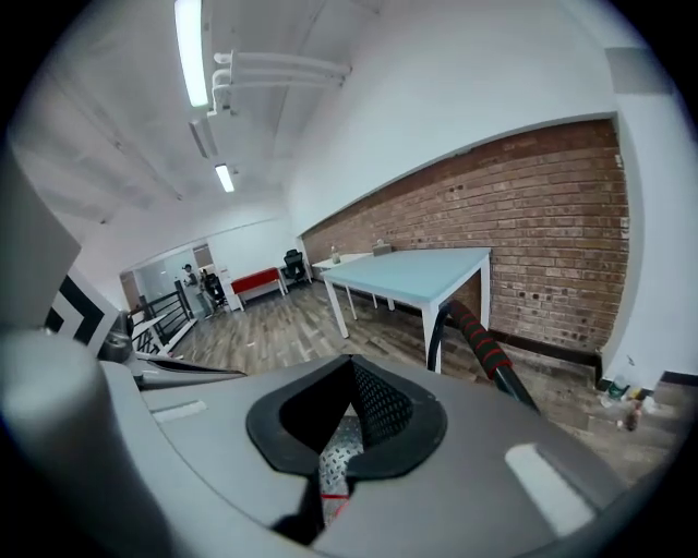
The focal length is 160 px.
Estimate the distance between the camera and the spot at pixel <274, 174>. I need it in feet. Reply in plain English.
Its depth is about 11.5 feet.
How much farther from the camera is the spot at pixel <292, 226> than the spot at pixel <421, 165> (feet)? Reply in plain English.
Around 11.3 feet, I think.
Please estimate how far the spot at pixel <385, 327> lies from the spot at pixel <292, 226>. I need it in feet. Reply in plain English.
Roughly 13.1 feet.
I'm checking: the spot at pixel <385, 327> further than 12 feet from the camera?
no
The spot at pixel <264, 208> is how far from the camera (feet)? Reply in plain English.
The camera is 13.4 feet from the spot at pixel <264, 208>.
Say the depth of the spot at pixel <232, 332>. I need it in feet. Reply in plain English.
It's roughly 7.8 feet from the lens.
